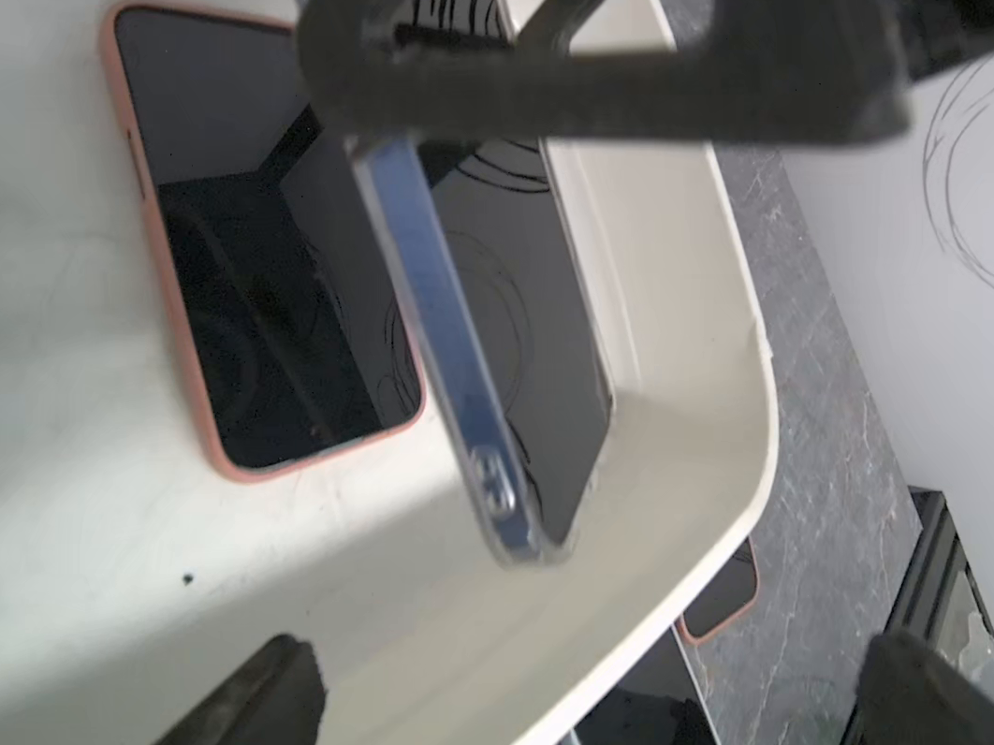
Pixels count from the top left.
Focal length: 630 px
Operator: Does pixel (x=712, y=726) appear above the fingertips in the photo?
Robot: No.
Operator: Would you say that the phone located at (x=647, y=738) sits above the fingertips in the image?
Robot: No.
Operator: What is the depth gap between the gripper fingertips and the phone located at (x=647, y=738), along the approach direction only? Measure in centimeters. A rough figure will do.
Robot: Approximately 10 centimeters.
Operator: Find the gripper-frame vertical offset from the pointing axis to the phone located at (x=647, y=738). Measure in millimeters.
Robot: 197 millimeters down.
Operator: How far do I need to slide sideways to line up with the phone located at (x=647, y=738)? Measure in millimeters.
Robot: 26 millimeters to the right.
